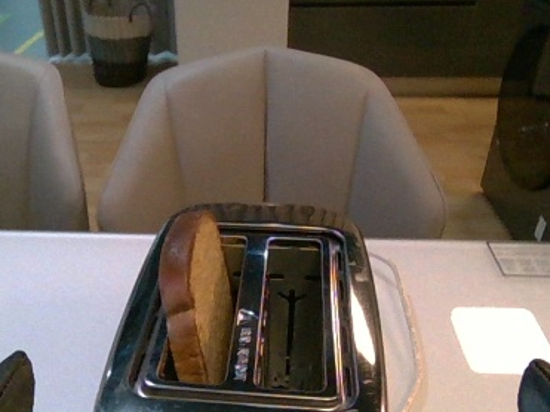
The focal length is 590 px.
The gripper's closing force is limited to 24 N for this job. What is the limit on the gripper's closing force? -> 24 N
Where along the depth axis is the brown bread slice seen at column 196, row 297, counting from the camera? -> 13.3 inches
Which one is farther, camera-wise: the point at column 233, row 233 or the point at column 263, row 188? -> the point at column 263, row 188
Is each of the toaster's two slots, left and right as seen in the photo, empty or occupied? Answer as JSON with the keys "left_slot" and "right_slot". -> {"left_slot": "occupied", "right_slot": "empty"}
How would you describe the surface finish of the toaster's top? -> It is smooth, shiny and reflective, like polished metal.
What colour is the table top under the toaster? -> White
